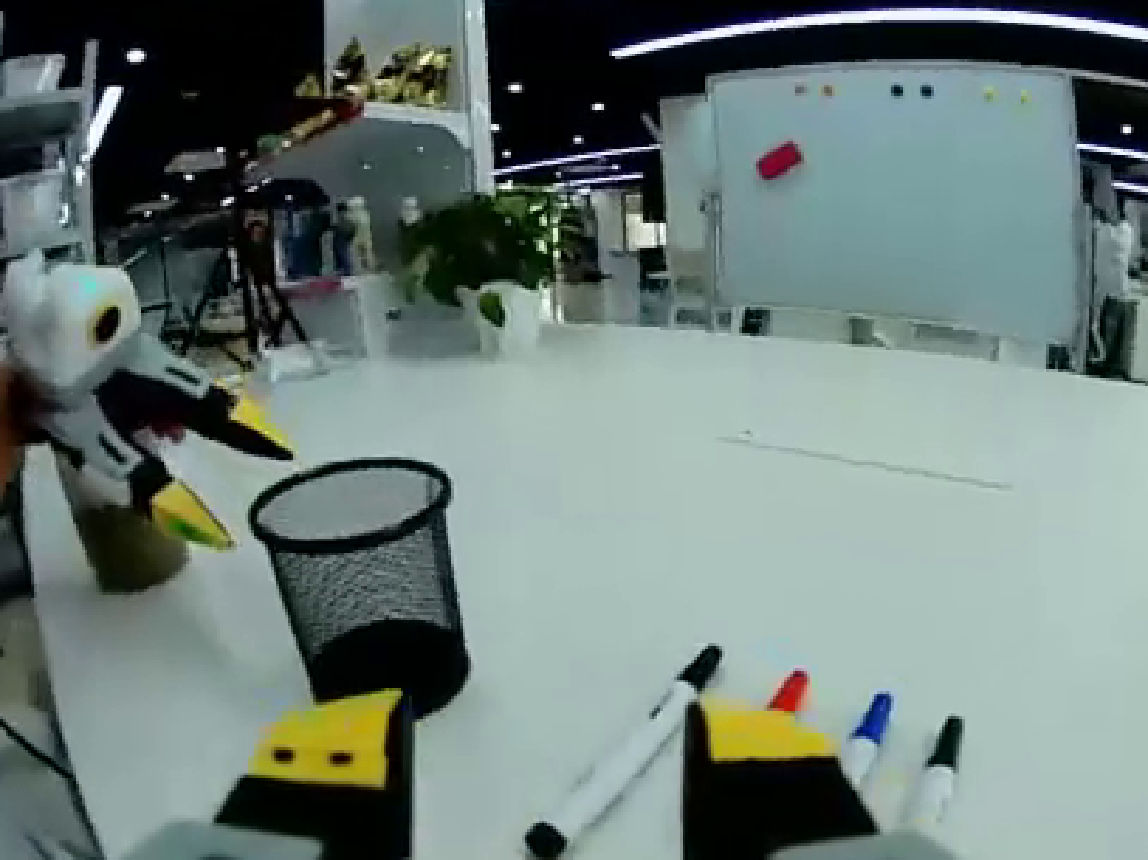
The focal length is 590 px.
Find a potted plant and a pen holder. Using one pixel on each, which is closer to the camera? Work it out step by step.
Potted plant: at (478, 249), depth ~ 100.9 cm
Pen holder: at (376, 630), depth ~ 21.6 cm
Compare the depths: 21.6 < 100.9
Closer to the camera: pen holder
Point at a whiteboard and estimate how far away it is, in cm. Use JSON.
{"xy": [929, 204], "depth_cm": 103.6}
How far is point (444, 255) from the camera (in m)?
1.040
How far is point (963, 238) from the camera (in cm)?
100.8
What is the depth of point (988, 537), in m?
0.328
